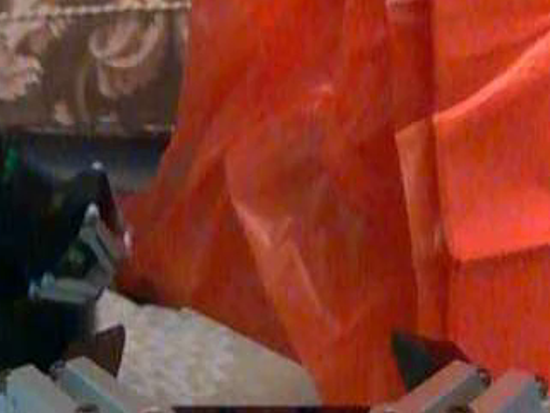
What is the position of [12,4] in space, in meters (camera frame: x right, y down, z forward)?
(-0.469, -0.271, 0.941)

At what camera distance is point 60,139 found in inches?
38.70

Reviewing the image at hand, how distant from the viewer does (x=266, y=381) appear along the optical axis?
91.1 centimetres

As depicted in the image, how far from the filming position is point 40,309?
18.32 inches

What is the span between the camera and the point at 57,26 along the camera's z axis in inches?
36.86

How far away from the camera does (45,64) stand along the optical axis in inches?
36.96

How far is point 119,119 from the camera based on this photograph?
95.6 cm

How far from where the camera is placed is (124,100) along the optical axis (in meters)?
0.946

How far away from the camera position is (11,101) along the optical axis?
940mm

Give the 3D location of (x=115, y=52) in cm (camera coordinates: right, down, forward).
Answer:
(-27.9, -20.2, 94.1)

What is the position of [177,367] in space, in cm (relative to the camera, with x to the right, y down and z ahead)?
(-16.3, 19.9, 92.0)

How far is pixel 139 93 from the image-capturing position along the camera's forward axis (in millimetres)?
945
